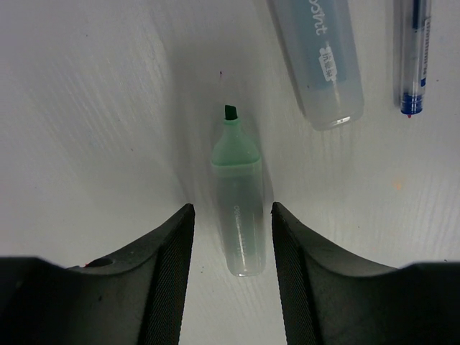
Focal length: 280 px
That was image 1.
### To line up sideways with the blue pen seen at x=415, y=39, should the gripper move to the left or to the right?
Right.

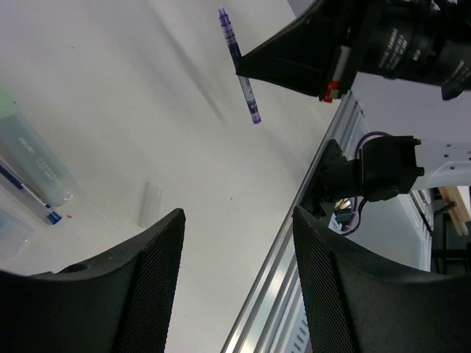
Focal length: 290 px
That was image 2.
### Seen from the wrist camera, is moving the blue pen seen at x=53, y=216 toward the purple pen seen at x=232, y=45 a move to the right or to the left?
Right.

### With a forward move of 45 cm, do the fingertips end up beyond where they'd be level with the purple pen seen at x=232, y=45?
Yes.

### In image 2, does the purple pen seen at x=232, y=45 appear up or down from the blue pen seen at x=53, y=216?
Up.

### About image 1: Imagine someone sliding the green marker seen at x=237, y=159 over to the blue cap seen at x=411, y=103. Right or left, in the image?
Right.

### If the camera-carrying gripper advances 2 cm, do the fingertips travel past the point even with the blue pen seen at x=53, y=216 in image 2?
No.

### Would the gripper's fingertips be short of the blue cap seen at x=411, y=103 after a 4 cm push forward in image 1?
No.

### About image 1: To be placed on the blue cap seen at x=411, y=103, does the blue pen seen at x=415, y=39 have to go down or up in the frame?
Down.

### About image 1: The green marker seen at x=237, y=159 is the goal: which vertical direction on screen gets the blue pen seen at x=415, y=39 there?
Down.

